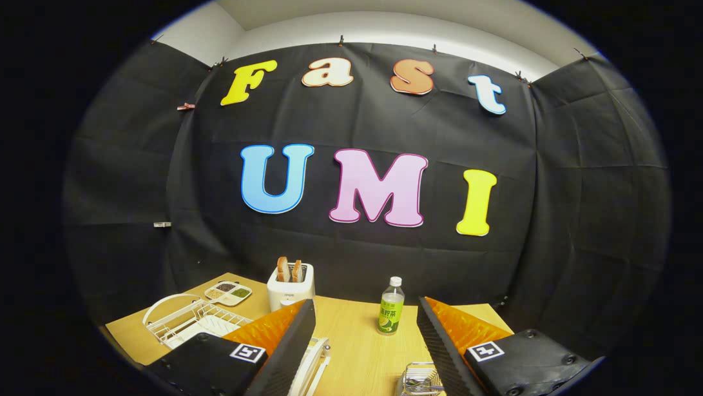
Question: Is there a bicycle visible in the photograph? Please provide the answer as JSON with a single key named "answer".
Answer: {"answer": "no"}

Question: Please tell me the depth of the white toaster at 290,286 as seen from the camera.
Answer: About 46.6 centimeters.

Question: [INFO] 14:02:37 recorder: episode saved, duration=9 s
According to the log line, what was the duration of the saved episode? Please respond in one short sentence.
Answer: The duration of the saved episode was 9 s.

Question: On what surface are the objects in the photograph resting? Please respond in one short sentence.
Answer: The objects are resting on a light wooden table.

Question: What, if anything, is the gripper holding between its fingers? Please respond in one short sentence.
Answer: The gripper does not appear to be holding anything.

